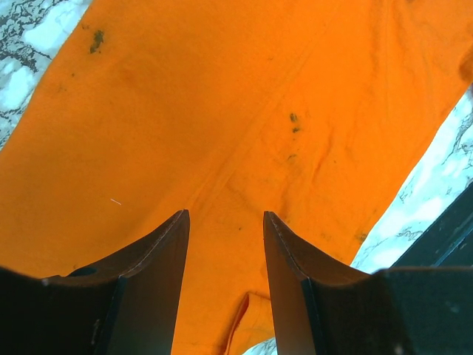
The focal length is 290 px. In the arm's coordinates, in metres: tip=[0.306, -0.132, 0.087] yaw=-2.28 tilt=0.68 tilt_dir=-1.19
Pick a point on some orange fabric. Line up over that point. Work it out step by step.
Orange fabric: pixel (229, 111)
Spot straight below the gripper: (196, 182)
Gap right in the image ≈ 0.025 m
Gap up in the image ≈ 0.049 m
Image right, in the arm's axes = (cos(yaw), sin(yaw)) = (cos(-2.28), sin(-2.28)) = (-0.651, -0.759)
Image up, in the arm's axes = (-sin(yaw), cos(yaw)) = (0.759, -0.651)
Move = gap right · image right + gap up · image up = 0.025 · (-0.651, -0.759) + 0.049 · (0.759, -0.651) = (0.021, -0.051) m
New position = tip + move = (0.306, -0.132) + (0.021, -0.051) = (0.327, -0.183) m
Length of the move = √(0.021² + (-0.051)²) = 0.055 m
Lined up to begin with (within 0.02 m)? 0.055 ≥ 0.02, so no
